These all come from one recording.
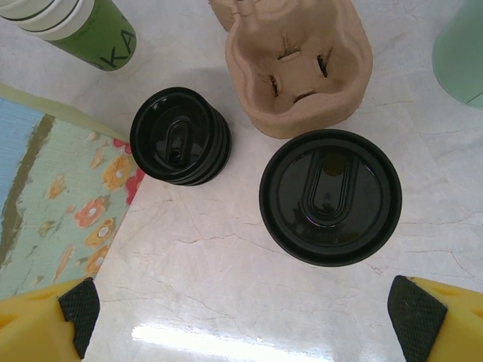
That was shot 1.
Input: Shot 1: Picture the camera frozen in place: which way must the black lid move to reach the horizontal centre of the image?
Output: Left.
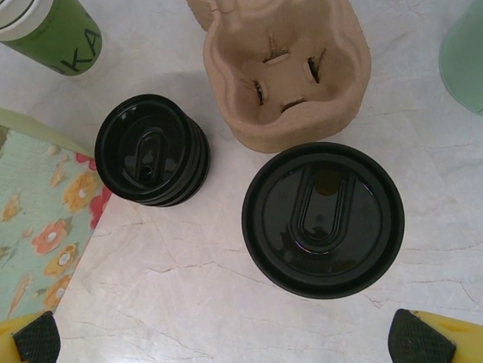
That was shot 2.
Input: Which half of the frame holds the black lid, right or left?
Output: Right.
